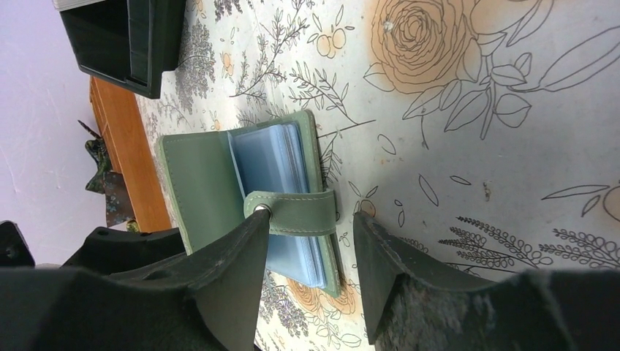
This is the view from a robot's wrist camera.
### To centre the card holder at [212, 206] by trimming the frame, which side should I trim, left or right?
right

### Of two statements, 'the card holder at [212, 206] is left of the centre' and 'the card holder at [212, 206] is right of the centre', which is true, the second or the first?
the first

